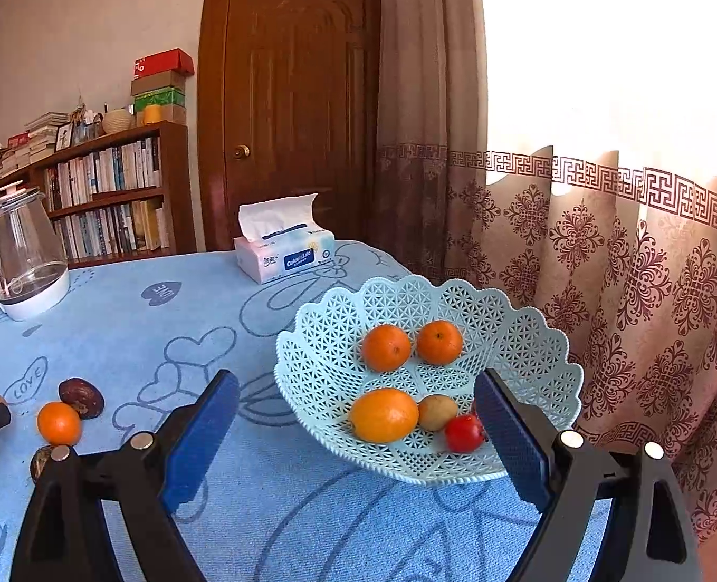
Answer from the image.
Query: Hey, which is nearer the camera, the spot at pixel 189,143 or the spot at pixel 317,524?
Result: The spot at pixel 317,524
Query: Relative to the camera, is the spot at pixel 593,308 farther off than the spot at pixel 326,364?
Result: Yep
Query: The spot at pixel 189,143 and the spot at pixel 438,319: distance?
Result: Approx. 1.399 metres
